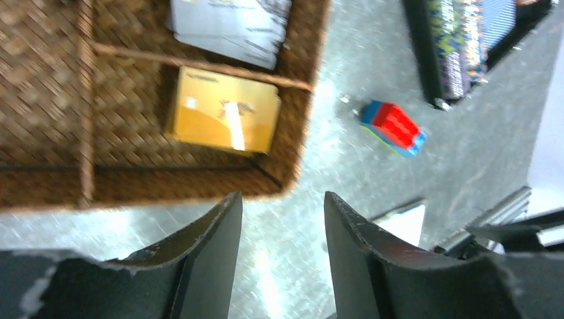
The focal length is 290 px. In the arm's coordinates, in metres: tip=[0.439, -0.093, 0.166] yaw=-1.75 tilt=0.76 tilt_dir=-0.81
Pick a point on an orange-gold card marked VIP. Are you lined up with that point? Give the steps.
Orange-gold card marked VIP: pixel (226, 109)
Spot straight below the gripper: (214, 145)
Offset right in the picture ≈ 0.012 m
Offset up in the picture ≈ 0.032 m
Picture right, in the arm's axes = (cos(yaw), sin(yaw)) = (cos(-1.75), sin(-1.75)) = (-0.178, -0.984)
Picture up, in the arm's axes = (-sin(yaw), cos(yaw)) = (0.984, -0.178)
Move = offset right × picture right + offset up × picture up = 0.012 × (-0.178, -0.984) + 0.032 × (0.984, -0.178) = (0.029, -0.018) m
Goal = tip + move = (0.439, -0.093) + (0.029, -0.018) = (0.468, -0.111) m
Distance to move = √(0.029² + (-0.018)²) = 0.034 m
Lined up (within 0.02 m)? 0.034 ≥ 0.02, so no
